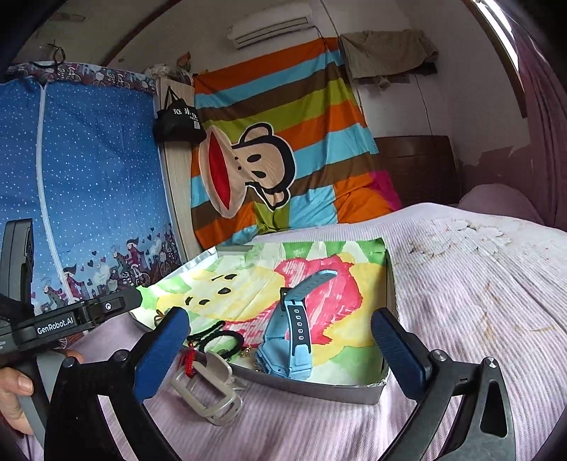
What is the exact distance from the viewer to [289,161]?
1.39 meters

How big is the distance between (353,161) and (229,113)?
98.8cm

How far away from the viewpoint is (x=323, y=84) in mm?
1256

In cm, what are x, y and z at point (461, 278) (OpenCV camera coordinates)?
(22.5, 3.8, 19.7)

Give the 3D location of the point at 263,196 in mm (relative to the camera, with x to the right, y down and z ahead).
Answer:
(-98, -313, 1330)

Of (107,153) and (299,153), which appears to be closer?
(107,153)

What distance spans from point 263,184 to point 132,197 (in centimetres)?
81.3

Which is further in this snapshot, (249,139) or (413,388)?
(249,139)

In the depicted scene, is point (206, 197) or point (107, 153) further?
point (206, 197)

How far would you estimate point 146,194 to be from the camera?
37.73 inches

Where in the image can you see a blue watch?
(289, 340)

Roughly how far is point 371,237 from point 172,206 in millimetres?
1213

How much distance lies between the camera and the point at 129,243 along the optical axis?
0.84 m

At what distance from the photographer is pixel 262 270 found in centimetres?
37.9

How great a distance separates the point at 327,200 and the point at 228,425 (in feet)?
3.90

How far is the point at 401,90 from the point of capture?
1.13 m

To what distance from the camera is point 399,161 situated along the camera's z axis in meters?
1.28

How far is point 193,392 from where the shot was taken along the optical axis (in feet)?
0.52
